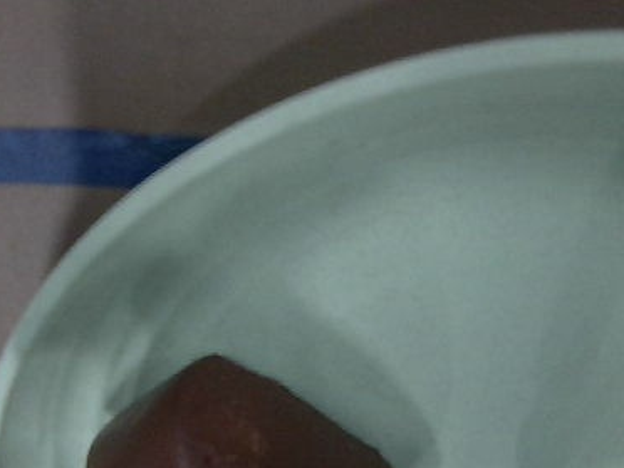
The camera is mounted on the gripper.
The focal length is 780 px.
the spot at x=31, y=400 camera distance: 13.0 cm
the spot at x=146, y=121 depth (from camera): 12.9 cm
the spot at x=291, y=316 z distance from camera: 14.2 cm
depth at the spot at x=527, y=165: 12.4 cm
depth at the spot at x=577, y=188: 12.7 cm
3D distance between the spot at x=222, y=259 and the spot at x=31, y=400: 4.1 cm
the spot at x=2, y=130 depth from viewpoint: 13.0 cm
measured distance the spot at x=527, y=165 to the spot at x=291, y=316: 4.9 cm
